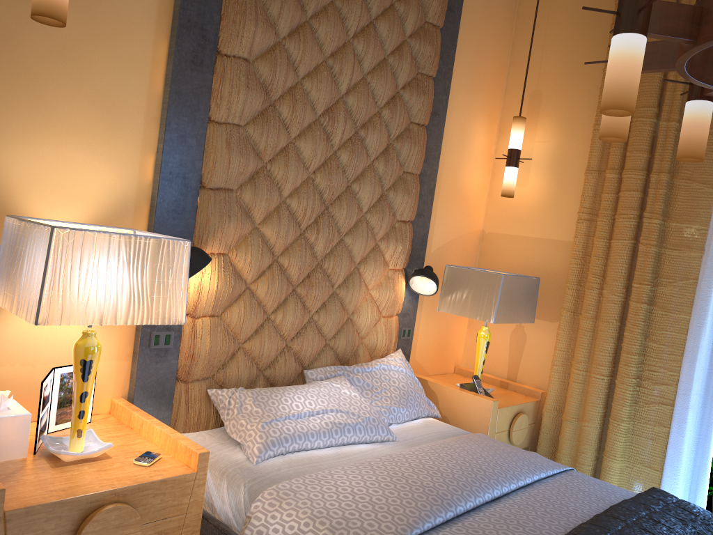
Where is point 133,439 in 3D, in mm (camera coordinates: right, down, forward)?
(-859, 613, 2376)

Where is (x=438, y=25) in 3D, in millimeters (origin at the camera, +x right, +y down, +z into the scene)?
(489, -1523, 3688)

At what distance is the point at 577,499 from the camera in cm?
261

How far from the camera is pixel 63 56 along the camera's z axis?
90.4 inches

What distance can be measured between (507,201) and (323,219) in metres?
1.70

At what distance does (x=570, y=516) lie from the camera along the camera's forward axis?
2406mm

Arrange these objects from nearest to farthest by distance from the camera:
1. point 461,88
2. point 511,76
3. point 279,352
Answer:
point 279,352 → point 461,88 → point 511,76

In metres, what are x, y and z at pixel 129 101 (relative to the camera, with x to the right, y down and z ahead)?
(-0.92, -0.73, 2.50)

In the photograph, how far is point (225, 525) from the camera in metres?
2.41

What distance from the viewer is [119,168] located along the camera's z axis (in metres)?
2.51

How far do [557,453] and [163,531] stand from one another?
257 centimetres

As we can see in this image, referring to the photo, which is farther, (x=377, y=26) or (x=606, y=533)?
(x=377, y=26)

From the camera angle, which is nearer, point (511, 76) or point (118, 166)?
point (118, 166)

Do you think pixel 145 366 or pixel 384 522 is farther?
pixel 145 366

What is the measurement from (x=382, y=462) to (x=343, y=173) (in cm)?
153

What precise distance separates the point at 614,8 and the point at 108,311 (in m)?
3.61

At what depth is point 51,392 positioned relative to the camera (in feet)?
7.54

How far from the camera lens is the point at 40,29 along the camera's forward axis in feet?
7.31

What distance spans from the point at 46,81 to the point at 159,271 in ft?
2.85

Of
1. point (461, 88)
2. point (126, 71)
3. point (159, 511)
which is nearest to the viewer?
point (159, 511)

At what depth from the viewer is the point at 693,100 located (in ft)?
6.93

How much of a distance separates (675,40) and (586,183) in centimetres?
221

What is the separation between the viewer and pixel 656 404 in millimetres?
3510
